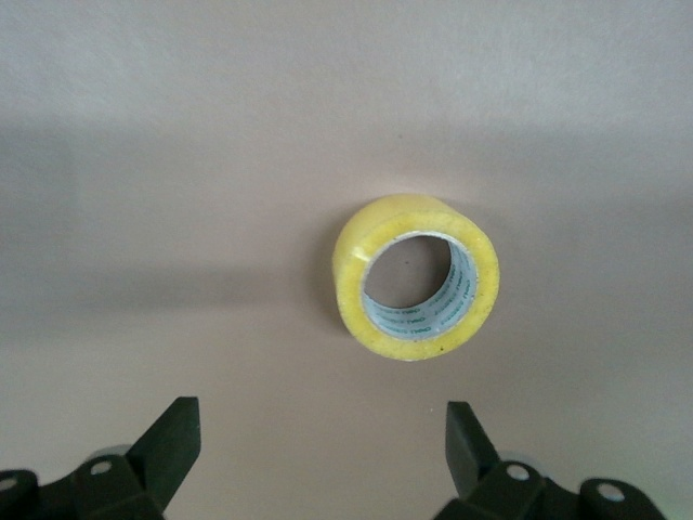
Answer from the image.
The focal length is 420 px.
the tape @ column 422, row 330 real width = 11.7 cm
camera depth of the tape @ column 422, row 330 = 30.5 cm
